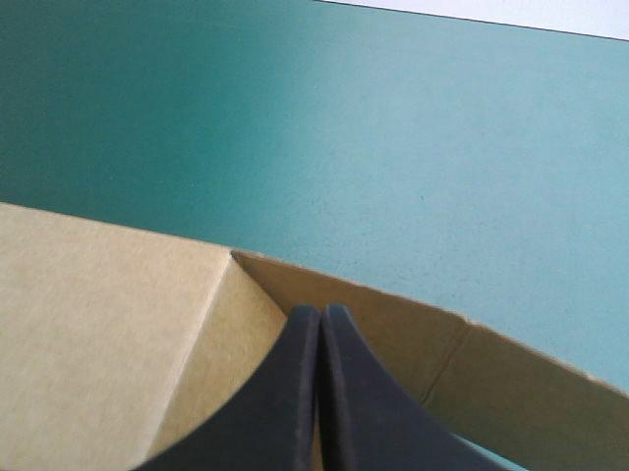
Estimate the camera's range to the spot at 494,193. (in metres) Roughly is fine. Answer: 0.43 m
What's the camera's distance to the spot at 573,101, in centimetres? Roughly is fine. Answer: 47 cm
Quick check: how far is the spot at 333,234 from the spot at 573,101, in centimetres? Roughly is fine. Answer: 27 cm
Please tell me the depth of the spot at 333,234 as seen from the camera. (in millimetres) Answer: 418 mm
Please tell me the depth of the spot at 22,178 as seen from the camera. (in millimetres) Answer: 458 mm
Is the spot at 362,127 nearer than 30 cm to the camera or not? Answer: No
